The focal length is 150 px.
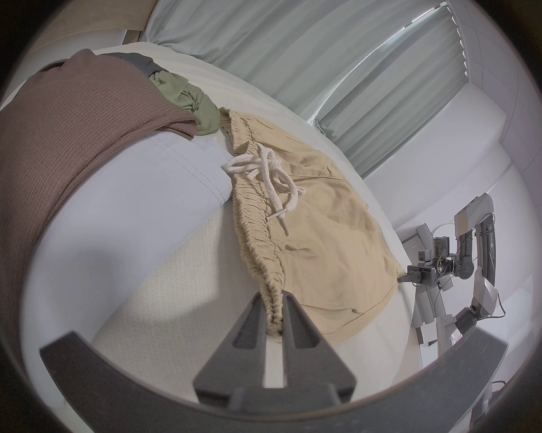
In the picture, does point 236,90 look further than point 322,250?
Yes

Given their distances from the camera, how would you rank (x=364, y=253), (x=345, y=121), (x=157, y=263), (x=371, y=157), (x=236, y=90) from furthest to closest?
(x=371, y=157), (x=345, y=121), (x=236, y=90), (x=364, y=253), (x=157, y=263)

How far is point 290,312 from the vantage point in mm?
68

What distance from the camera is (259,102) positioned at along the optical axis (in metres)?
0.468

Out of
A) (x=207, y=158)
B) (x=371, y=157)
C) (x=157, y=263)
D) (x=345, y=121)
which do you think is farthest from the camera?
(x=371, y=157)

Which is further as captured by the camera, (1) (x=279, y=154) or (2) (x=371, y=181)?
(2) (x=371, y=181)

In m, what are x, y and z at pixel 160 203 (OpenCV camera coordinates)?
(-0.068, -0.008, 0.077)

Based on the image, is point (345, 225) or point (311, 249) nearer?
point (311, 249)

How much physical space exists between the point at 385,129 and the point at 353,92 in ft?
2.270

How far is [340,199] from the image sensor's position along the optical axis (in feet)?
0.775

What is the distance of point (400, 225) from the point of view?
1675mm

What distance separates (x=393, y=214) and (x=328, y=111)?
1601mm

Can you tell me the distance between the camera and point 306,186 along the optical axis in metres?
0.205

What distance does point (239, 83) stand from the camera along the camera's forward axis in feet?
1.917

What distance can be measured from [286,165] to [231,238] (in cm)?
13.7

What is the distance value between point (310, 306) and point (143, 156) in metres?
0.173

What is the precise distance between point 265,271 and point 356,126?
1.767 meters

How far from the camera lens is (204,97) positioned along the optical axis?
0.153 metres

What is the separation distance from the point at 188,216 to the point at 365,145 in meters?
1.998

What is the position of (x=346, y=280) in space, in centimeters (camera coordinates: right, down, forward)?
(9.4, 7.9, 16.2)

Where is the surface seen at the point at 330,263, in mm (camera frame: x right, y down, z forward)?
(69, 54, 159)

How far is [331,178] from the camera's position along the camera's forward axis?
0.752 feet

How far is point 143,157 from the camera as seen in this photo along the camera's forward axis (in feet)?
0.236
